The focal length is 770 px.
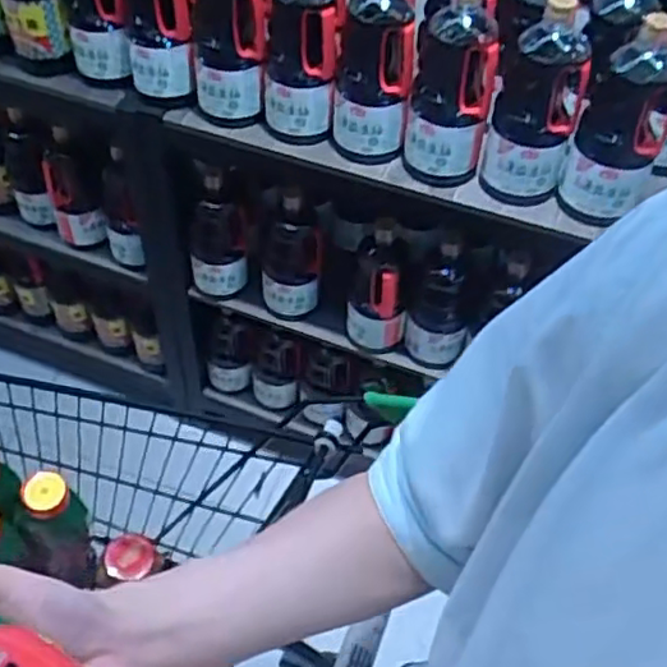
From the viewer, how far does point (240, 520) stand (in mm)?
959

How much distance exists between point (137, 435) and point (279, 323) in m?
0.53

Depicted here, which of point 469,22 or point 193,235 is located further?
point 193,235

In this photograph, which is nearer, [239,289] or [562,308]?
[562,308]

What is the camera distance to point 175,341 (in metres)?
1.56

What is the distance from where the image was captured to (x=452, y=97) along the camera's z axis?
3.165 feet

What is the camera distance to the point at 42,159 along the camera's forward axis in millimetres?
1355

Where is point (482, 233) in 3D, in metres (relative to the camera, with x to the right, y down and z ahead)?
(0.260, -0.175, 1.345)

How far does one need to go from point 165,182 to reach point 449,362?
1.770 feet

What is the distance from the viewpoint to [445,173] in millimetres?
1023

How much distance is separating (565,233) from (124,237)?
2.497ft

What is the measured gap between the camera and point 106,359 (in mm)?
1704

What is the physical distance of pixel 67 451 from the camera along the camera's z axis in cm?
96.6

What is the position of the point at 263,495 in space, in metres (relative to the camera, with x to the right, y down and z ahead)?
(-0.082, 0.190, 0.911)

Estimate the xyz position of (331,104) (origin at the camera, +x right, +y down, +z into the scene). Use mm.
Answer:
(-3, -312, 1041)

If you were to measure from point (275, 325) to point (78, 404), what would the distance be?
56.8 centimetres

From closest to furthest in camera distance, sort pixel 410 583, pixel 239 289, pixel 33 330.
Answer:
pixel 410 583
pixel 239 289
pixel 33 330

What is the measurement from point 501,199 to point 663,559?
31.91 inches

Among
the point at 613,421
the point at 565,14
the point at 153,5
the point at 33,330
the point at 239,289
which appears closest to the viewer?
the point at 613,421

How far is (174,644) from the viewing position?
387 mm

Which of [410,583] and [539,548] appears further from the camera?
[410,583]

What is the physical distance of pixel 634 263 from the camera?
27.9cm

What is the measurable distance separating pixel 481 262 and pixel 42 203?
2.665 feet
